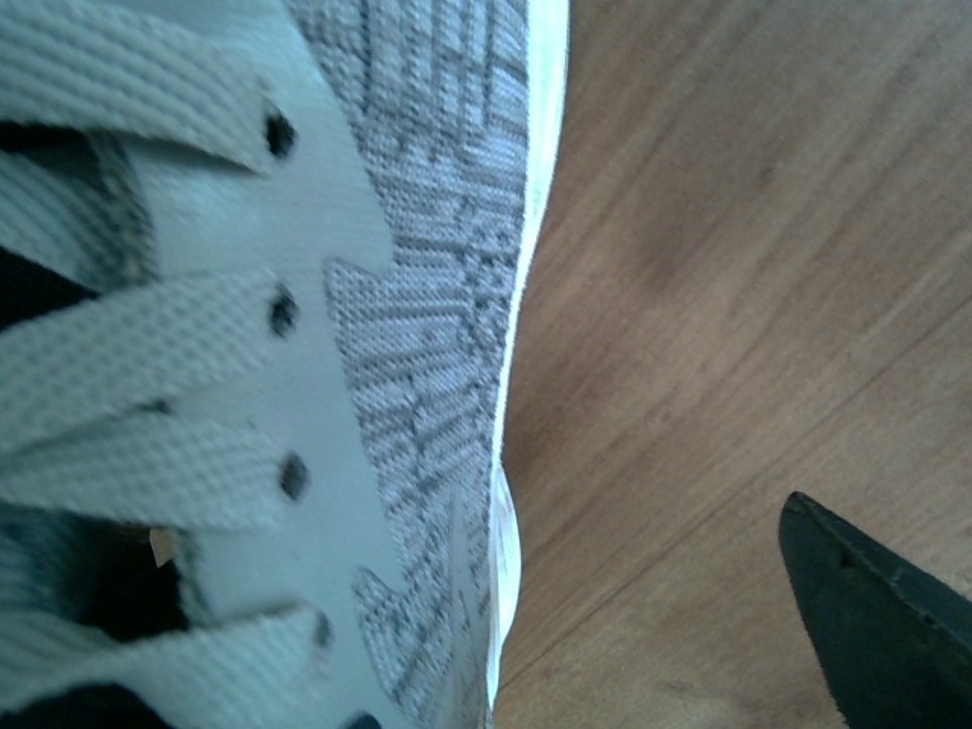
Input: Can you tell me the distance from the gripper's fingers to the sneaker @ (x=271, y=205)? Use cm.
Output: 6.8 centimetres
